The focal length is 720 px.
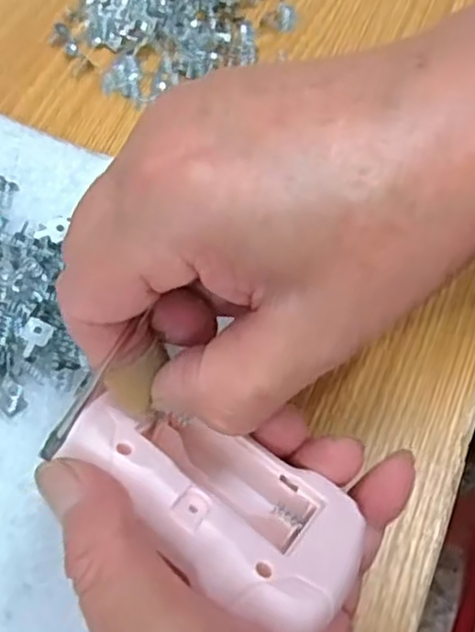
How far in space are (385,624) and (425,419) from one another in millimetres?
71

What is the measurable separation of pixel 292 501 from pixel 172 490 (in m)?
0.039

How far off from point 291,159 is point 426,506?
6.03 inches

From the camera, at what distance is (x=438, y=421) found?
0.275 m

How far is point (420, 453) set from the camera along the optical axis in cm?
26.9

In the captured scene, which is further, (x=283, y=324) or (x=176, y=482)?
(x=176, y=482)

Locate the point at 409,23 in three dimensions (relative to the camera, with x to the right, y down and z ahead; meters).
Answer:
(0.092, -0.157, 0.377)

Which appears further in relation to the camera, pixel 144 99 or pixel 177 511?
pixel 144 99

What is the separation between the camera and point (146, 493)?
0.646 ft

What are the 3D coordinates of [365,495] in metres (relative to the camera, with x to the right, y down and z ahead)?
(0.038, 0.054, 0.228)

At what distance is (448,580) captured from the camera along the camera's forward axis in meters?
0.979

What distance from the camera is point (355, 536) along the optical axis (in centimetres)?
20.9

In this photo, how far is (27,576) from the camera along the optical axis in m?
0.248

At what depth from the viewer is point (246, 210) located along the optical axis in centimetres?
15.3

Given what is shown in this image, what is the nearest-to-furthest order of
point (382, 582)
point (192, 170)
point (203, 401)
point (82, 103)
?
1. point (192, 170)
2. point (203, 401)
3. point (382, 582)
4. point (82, 103)

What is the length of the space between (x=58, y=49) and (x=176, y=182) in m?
0.257

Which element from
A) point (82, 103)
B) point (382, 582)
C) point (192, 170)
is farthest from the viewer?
point (82, 103)

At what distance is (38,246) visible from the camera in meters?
0.281

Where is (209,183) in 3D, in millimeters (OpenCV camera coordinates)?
(-6, -29, 155)

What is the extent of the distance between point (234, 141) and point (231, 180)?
0.010 metres

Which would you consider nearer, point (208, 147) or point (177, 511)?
point (208, 147)

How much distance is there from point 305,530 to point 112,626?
6.2cm

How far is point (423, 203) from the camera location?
15.8 cm
